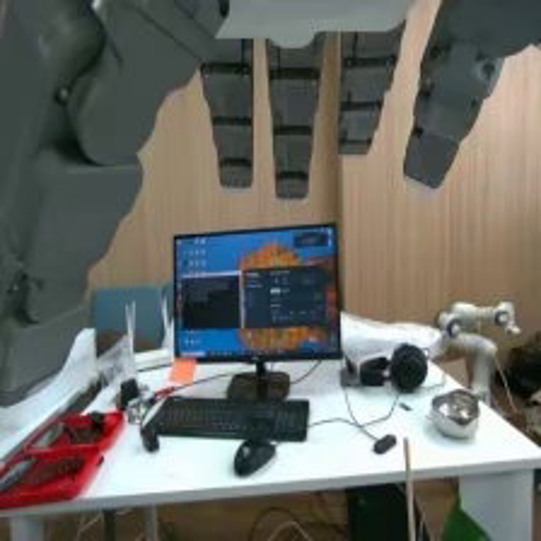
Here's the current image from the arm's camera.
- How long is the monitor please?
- 54.2 cm
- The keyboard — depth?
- 92.2 cm
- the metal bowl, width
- 10.8 cm
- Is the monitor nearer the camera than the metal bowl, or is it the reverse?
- the metal bowl
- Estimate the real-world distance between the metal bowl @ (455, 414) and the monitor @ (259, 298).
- 59.5 cm
